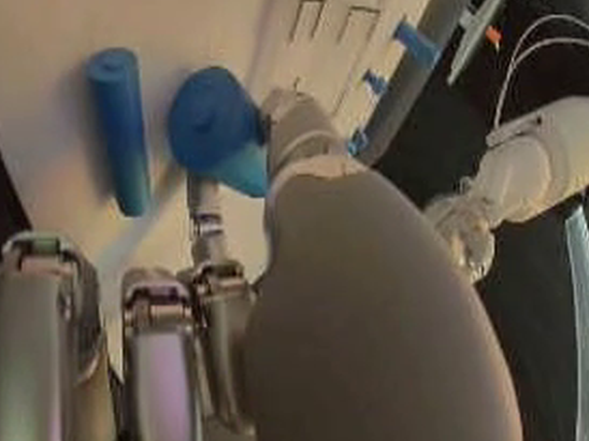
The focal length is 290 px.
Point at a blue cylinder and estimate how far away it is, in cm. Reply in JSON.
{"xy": [117, 132], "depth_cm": 7.9}
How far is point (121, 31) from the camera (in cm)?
7.3
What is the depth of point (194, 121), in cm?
11.1
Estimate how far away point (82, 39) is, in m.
0.06
